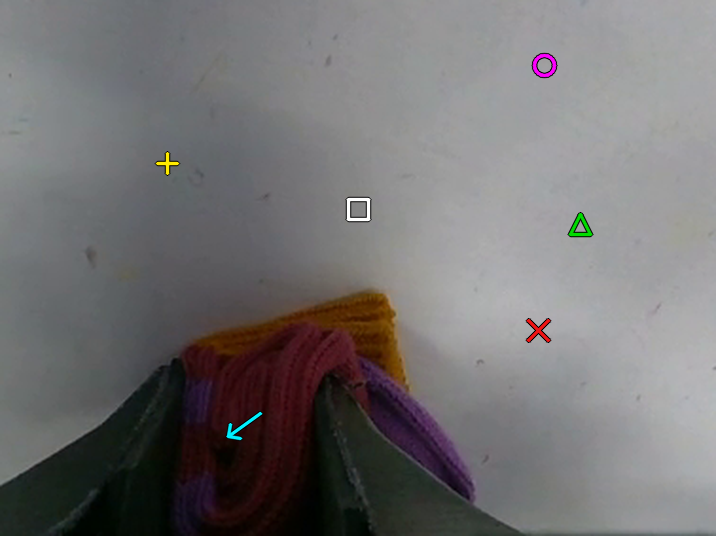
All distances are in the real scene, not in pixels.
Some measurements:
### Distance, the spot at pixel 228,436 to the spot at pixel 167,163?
5.3 cm

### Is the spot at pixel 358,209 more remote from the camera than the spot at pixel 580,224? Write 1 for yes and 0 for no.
0

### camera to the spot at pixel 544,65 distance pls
15.5 cm

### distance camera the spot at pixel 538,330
20.3 cm

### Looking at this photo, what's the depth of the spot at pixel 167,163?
13.0 cm

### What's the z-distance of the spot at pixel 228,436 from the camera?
14.0 cm

